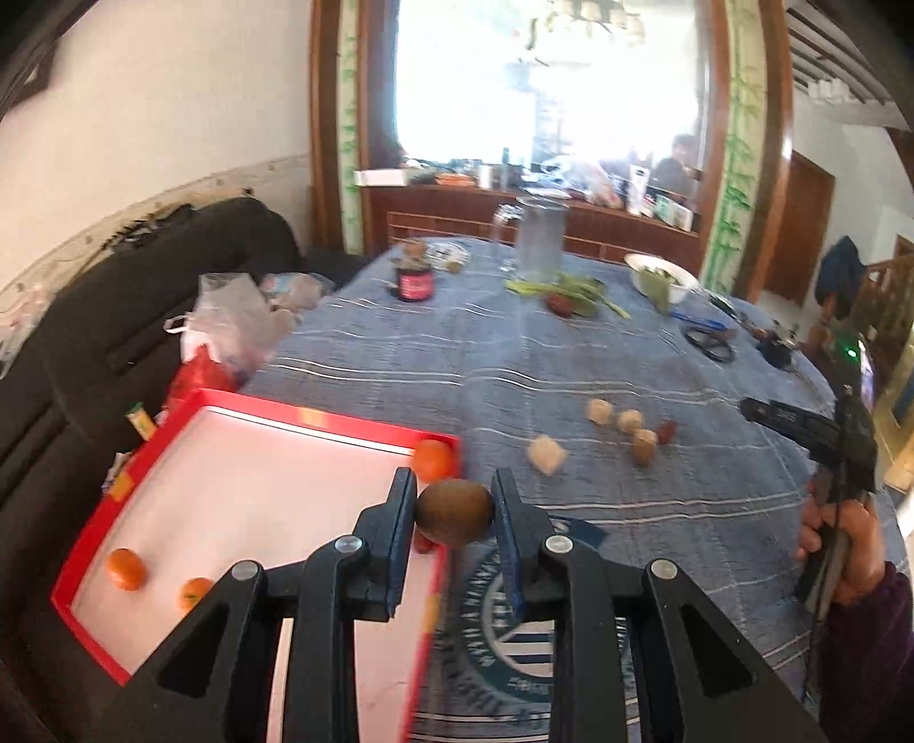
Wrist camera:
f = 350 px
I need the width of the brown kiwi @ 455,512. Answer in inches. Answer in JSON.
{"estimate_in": 1.0}
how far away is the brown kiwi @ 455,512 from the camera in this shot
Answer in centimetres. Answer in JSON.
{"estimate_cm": 10.5}
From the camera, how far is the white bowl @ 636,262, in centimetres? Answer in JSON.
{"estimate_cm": 58.9}
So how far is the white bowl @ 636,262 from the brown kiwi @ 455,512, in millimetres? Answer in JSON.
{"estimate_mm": 662}
